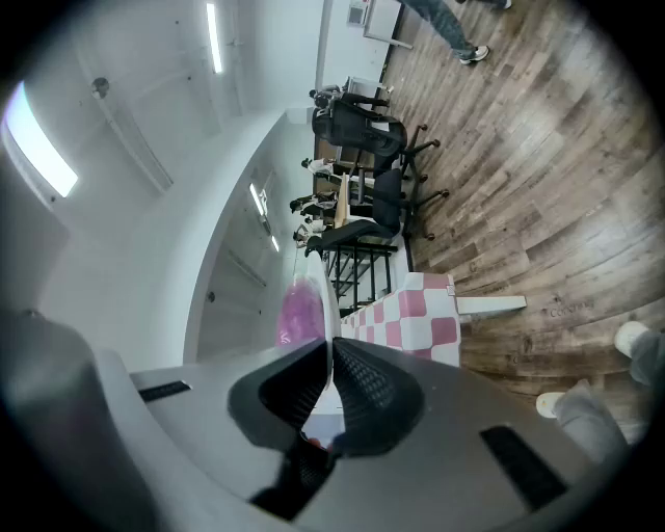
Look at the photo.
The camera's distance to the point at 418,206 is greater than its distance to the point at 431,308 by 89.7 centimetres.
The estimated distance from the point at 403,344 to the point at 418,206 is 127.6 centimetres.
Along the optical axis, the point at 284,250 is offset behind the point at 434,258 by 466.1 centimetres.
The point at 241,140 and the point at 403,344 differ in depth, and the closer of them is the point at 403,344.
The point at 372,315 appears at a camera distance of 53.7 centimetres.
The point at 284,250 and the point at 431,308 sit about 589.7 centimetres from each other.
